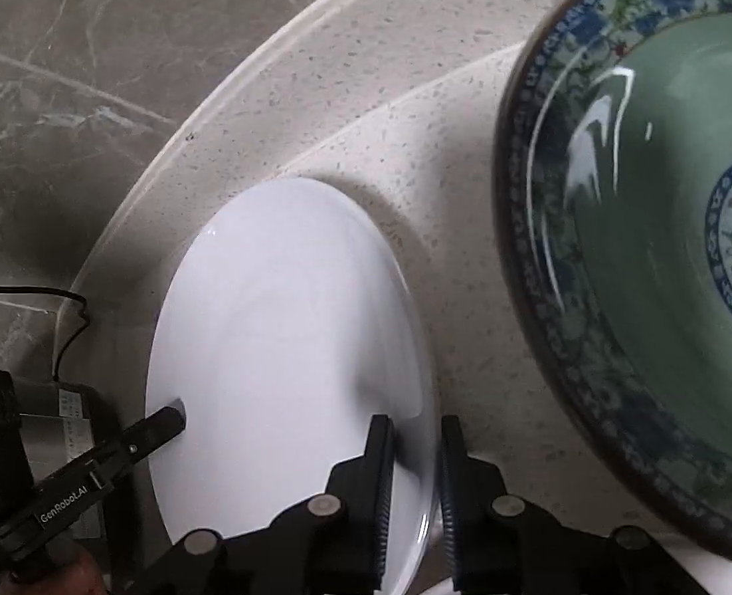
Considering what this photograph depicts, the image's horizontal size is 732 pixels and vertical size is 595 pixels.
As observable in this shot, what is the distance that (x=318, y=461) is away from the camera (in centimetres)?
15.0

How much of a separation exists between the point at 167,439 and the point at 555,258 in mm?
222

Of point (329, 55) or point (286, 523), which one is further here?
point (329, 55)

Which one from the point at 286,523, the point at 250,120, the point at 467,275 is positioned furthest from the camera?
the point at 250,120

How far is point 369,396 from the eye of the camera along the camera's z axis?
0.454ft

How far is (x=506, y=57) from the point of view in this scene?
5.67 inches

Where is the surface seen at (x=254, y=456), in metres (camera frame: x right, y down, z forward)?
(-0.053, 0.072, 0.175)

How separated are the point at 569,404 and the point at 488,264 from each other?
0.262ft

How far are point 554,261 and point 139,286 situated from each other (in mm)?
375

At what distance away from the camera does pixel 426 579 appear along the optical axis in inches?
4.47

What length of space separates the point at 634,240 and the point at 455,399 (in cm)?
7.7

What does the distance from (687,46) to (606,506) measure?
0.448ft

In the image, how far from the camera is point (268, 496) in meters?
0.164

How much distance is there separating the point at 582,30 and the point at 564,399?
0.290 ft

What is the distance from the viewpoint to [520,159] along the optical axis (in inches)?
3.13

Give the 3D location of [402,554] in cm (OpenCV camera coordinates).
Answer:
(0.9, 7.3, 10.0)

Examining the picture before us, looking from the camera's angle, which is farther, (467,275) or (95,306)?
(95,306)

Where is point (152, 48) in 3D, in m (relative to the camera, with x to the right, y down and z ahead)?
(-0.101, -0.114, 0.143)

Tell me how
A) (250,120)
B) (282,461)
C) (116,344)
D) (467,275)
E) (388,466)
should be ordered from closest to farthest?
(388,466) → (467,275) → (282,461) → (250,120) → (116,344)

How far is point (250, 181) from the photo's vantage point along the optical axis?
0.235 m

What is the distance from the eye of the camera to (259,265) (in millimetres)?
194

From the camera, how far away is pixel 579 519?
0.096 m

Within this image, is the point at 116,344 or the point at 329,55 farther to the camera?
the point at 116,344
